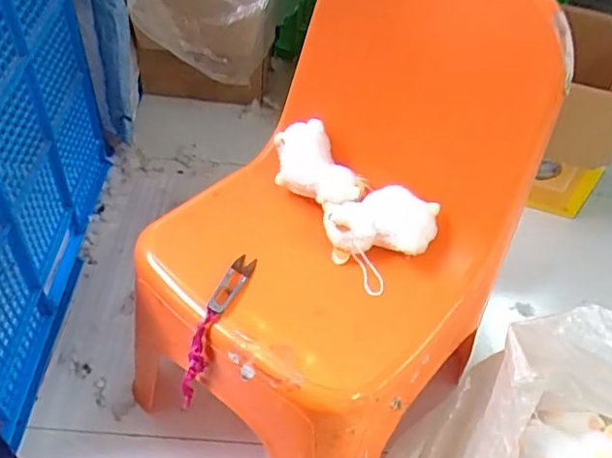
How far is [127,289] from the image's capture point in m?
0.958

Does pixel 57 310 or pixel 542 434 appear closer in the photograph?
pixel 542 434

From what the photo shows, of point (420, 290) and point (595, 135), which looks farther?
point (595, 135)

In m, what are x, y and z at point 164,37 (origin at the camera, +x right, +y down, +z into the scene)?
(-0.265, -0.359, 1.084)

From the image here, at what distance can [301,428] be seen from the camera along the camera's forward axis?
1.829ft

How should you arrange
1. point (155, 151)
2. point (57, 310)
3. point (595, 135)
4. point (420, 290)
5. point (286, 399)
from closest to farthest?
point (286, 399) → point (420, 290) → point (57, 310) → point (595, 135) → point (155, 151)

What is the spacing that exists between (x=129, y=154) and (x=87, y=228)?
19.5cm

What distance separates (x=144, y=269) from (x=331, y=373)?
236mm

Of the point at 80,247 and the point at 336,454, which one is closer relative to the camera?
the point at 336,454

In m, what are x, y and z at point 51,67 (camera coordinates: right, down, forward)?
(-0.373, -0.237, 0.845)

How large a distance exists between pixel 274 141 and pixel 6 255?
0.385 metres

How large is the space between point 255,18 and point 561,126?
59.8cm

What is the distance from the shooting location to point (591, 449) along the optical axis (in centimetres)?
67.8

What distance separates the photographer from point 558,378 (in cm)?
61.9

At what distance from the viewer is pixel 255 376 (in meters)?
0.552

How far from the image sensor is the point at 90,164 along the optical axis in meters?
1.039

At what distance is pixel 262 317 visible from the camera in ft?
1.942

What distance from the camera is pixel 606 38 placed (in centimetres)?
119.5

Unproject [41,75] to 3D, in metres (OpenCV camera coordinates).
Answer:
(-0.372, -0.216, 0.807)

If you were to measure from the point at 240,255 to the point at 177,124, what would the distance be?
2.273 ft

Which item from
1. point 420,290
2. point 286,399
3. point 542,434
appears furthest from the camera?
point 542,434

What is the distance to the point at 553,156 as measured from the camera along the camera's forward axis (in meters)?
1.095

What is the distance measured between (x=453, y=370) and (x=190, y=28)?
786 millimetres
